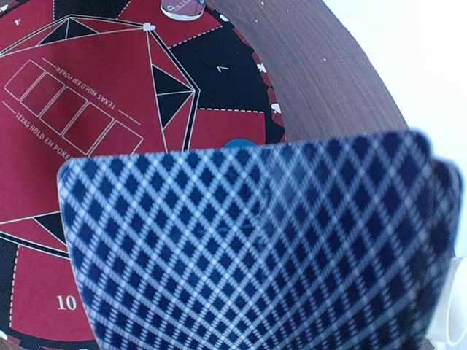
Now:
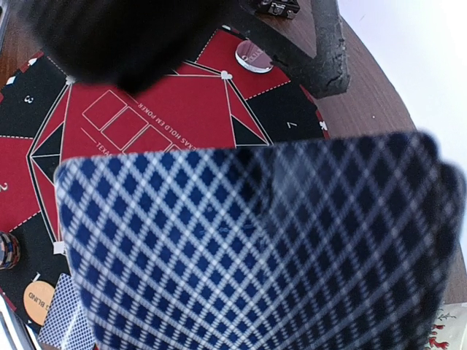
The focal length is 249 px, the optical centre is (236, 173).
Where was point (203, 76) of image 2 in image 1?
[123, 30]
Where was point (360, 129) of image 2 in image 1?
[308, 71]
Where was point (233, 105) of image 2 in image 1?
[154, 55]
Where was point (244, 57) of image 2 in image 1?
[169, 7]
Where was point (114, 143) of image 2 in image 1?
[31, 110]
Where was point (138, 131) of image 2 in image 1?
[54, 95]
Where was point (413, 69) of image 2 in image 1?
[368, 11]
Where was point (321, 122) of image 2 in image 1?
[259, 65]
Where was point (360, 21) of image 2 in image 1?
out of view
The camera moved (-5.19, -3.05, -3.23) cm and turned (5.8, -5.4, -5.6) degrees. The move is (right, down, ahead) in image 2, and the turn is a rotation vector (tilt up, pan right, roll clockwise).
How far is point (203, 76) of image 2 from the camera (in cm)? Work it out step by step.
Match in image 1: (123, 30)
Lens distortion: too large to triangulate
Depth ≈ 30.7 cm
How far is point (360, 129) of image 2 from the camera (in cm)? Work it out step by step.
Match in image 1: (308, 71)
Lens distortion: too large to triangulate
Depth ≈ 36.2 cm
